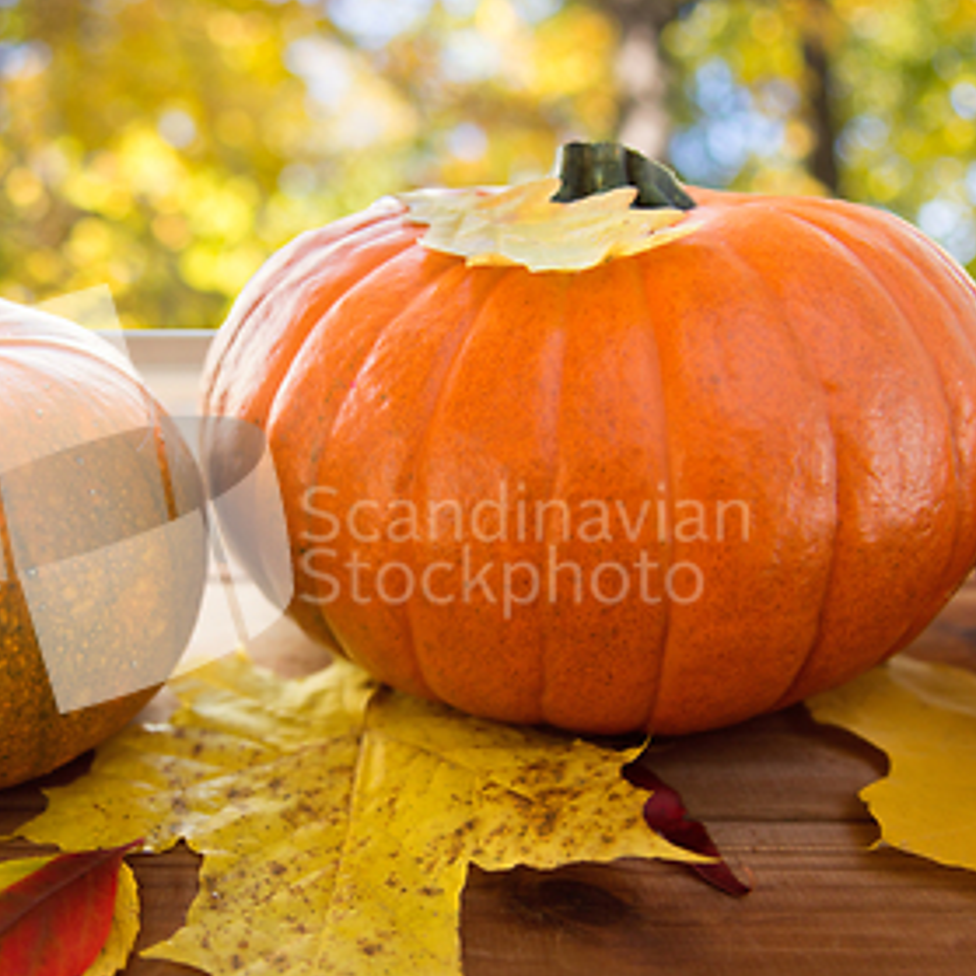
Would you say the pumpkin stem located at x=617, y=173 sits under 300 mm away from the camera?
no
What's the depth to the large orange pumpkin located at x=620, y=442? No need to be exact. Tell me briefly.
Roughly 371 mm from the viewpoint.
Say the depth of the yellow maple leaf located at x=337, y=841. No need to be exact. Tell me briefly.
363 mm, roughly.
How far off is point x=589, y=848 from whoever took this picture? No need to be exact. Tell me briefly.
It's 355 mm away.
What's the spatial distance between the large orange pumpkin located at x=620, y=442 and the pumpkin stem located at x=617, y=173? No need to be exact. Tell me briefly.
Just about 104 mm.
What depth would a depth sensor at the camera report for point x=855, y=536? No need to be exact. Tell me briefly.
I'd say 380 mm.
